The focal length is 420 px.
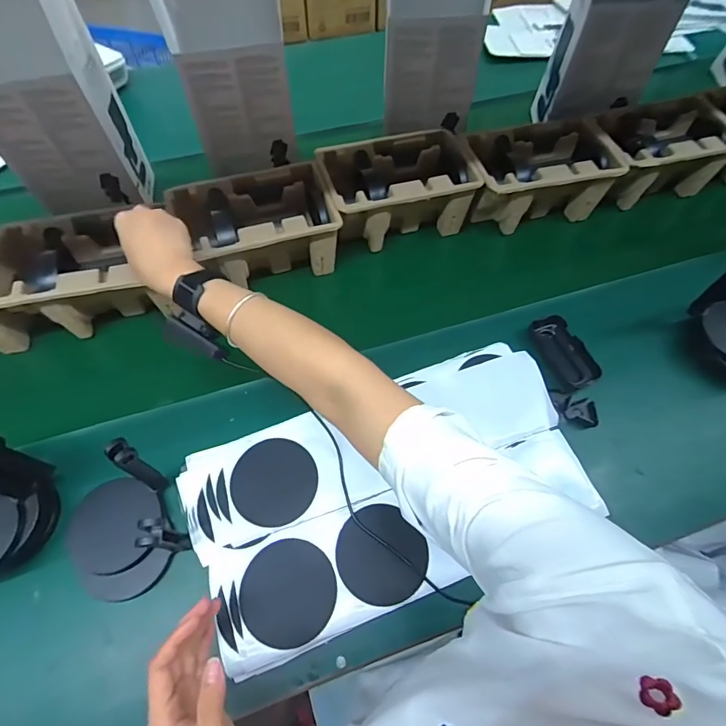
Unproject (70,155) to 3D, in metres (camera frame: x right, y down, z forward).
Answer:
(-0.424, -0.300, 0.613)

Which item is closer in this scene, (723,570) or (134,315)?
(134,315)

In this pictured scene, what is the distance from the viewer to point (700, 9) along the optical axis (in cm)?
112.5

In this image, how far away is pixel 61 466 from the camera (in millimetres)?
509

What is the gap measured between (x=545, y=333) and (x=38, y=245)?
2.338ft

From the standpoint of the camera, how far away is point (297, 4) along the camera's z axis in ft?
4.892

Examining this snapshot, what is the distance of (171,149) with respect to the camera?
1004mm

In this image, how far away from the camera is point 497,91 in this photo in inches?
38.40

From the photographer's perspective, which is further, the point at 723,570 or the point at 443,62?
the point at 723,570

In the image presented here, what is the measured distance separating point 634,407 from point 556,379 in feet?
1.159

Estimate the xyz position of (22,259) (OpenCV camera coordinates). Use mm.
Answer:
(-453, -138, 562)

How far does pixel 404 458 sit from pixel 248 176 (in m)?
0.521

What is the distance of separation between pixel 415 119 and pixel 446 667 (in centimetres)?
78.2

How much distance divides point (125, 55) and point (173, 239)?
738 mm

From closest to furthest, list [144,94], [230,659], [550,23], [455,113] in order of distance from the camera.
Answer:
[230,659], [455,113], [144,94], [550,23]

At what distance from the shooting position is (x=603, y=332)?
30.23 inches

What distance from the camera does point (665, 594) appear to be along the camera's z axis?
7.67 inches

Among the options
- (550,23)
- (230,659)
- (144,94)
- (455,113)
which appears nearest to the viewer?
(230,659)

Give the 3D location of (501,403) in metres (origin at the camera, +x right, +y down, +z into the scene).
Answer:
(0.171, 0.050, 0.522)

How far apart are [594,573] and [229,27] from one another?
2.360 ft

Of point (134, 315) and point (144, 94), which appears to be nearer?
point (134, 315)

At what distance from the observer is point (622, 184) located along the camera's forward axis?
70.8cm

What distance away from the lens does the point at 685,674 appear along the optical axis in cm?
16.8
